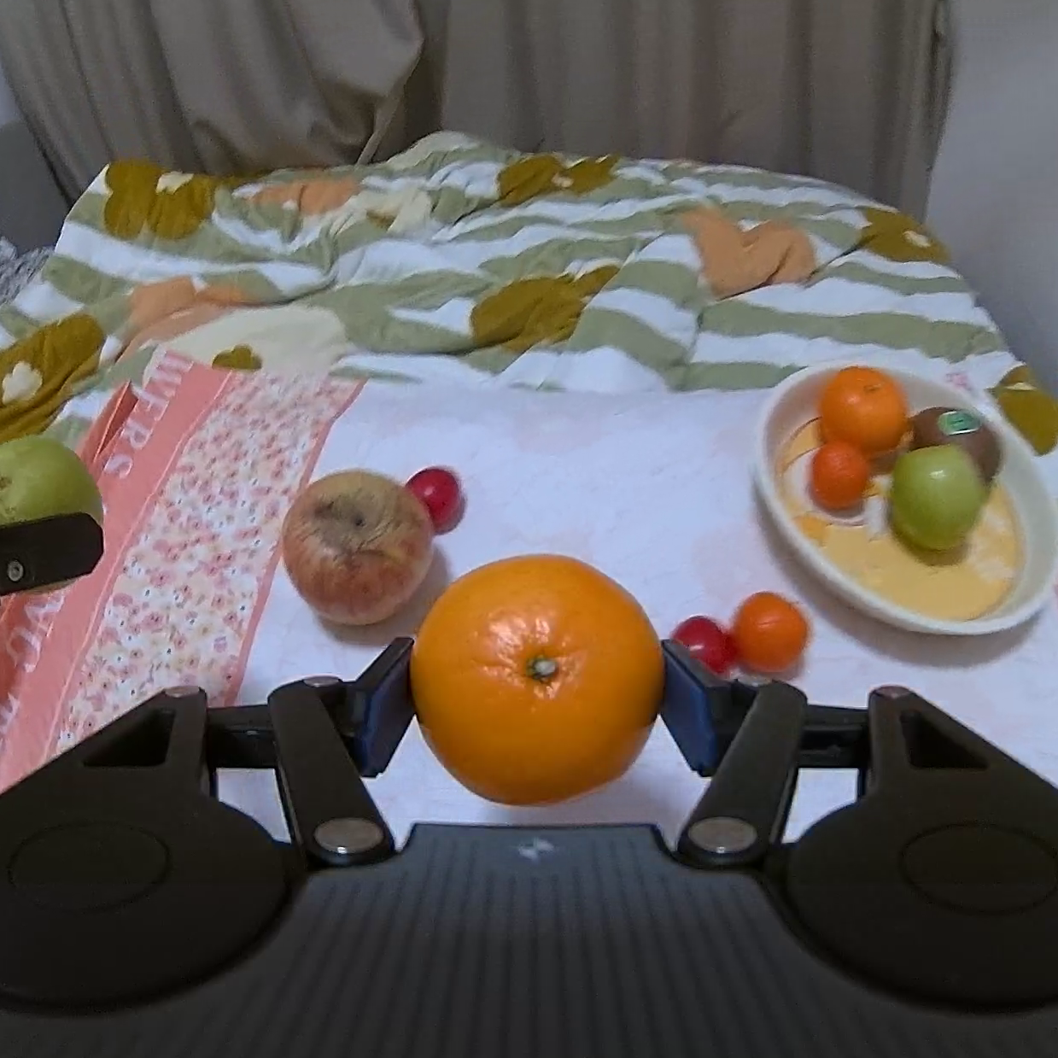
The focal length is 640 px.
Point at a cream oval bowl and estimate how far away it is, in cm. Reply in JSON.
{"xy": [1026, 591], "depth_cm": 26.3}
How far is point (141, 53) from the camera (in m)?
0.959
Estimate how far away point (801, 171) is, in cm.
125.7
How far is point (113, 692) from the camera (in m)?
0.276
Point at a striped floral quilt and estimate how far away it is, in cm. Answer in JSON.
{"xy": [527, 258], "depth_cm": 87.5}
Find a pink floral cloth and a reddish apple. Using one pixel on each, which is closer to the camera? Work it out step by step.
Pink floral cloth: at (185, 523), depth ≈ 35.0 cm
Reddish apple: at (358, 546), depth ≈ 26.5 cm
Comparison: 26.5 < 35.0
Closer to the camera: reddish apple
